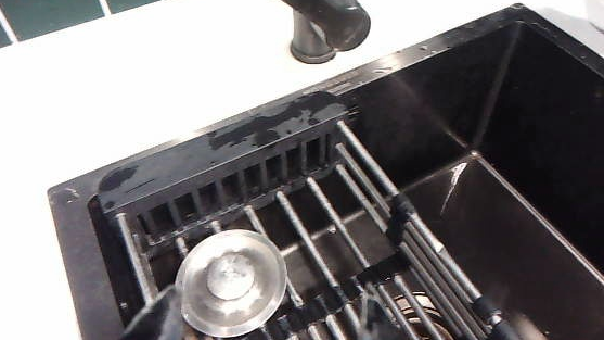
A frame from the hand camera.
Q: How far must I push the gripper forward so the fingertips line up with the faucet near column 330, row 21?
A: Around 30.0 centimeters forward.
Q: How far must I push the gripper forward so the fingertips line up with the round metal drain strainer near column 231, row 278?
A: Around 20.3 centimeters forward.
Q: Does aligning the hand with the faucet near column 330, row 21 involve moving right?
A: yes
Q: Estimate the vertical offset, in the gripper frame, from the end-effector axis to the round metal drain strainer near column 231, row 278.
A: Shift 21.8 centimeters down.
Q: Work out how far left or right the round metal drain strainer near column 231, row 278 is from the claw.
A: It's 6.0 centimeters left.
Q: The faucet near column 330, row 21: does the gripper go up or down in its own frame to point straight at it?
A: You'd move down.
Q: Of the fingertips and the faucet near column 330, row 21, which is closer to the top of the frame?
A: The faucet near column 330, row 21 is closer to the top edge than the fingertips.
